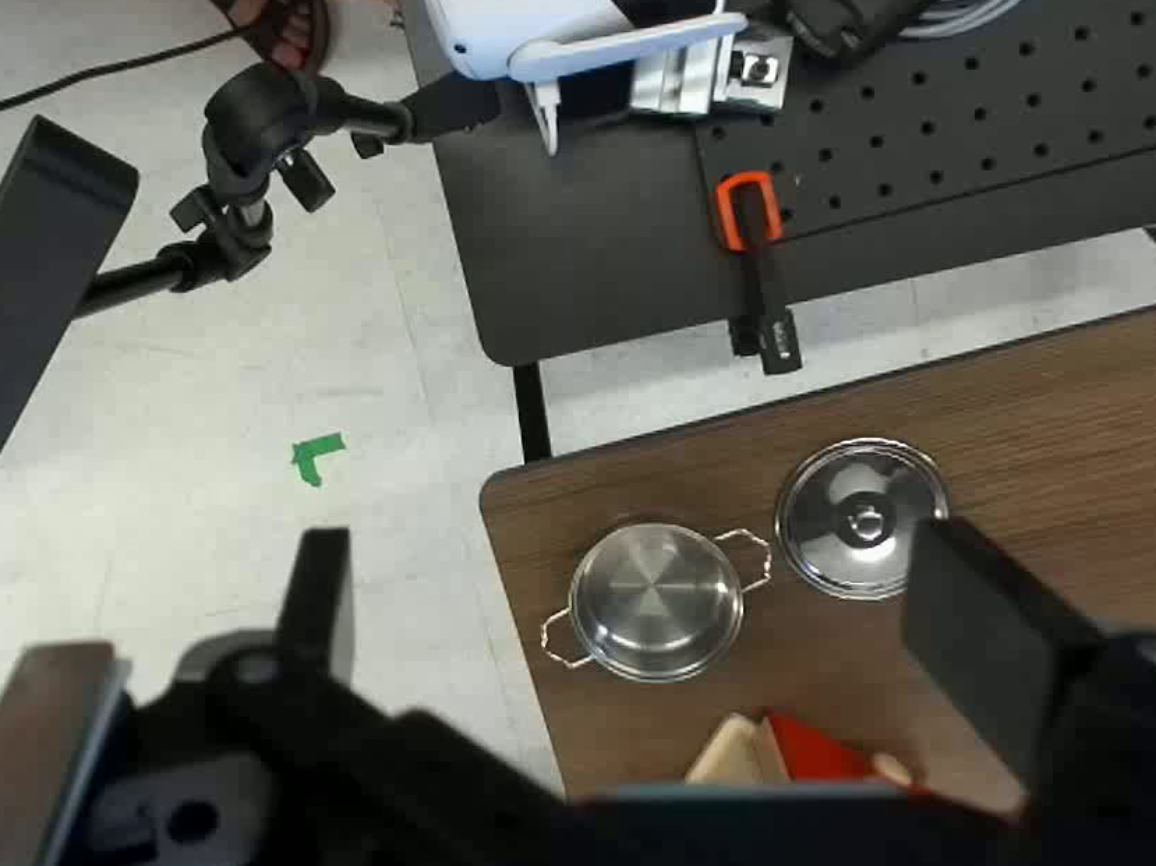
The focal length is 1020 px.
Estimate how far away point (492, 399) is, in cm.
136.7
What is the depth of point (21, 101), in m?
1.42
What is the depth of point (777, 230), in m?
0.57
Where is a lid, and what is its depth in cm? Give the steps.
Location: (861, 492)
Edges: (814, 584), (901, 443)
Apparent span = √((901 - 814)² + (584 - 443)²) = 166 px
True span ≈ 9.7 cm
Depth = focal length · true span / apparent span = 1020 · 9.7 / 166 = 59.6 cm
